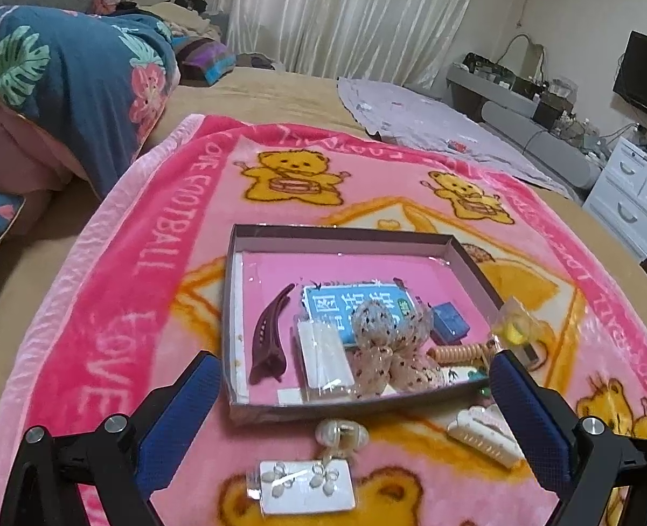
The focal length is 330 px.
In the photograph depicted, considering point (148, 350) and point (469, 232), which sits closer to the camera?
point (148, 350)

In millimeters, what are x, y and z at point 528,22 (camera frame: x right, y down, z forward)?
(1750, -2156, 1937)

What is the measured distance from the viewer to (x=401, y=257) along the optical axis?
17.53 inches

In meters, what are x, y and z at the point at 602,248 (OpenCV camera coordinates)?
(0.742, -0.042, 0.656)

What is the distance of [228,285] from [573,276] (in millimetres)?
603

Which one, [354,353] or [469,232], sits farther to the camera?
[469,232]

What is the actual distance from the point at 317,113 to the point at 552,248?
0.759m

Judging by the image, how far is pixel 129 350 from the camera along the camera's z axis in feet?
0.862

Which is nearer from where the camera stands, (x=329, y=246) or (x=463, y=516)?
(x=463, y=516)

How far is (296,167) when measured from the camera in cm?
60.0

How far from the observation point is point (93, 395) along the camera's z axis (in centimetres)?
21.6

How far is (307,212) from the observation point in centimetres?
48.9

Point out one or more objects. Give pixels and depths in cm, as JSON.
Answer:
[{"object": "tray", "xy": [353, 409], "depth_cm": 23.5}]

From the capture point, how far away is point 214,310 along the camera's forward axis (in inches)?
12.66

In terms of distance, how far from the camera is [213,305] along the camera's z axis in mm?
325

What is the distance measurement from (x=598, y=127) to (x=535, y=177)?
1348 mm

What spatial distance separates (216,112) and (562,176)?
1.803 m

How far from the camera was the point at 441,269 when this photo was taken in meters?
0.442
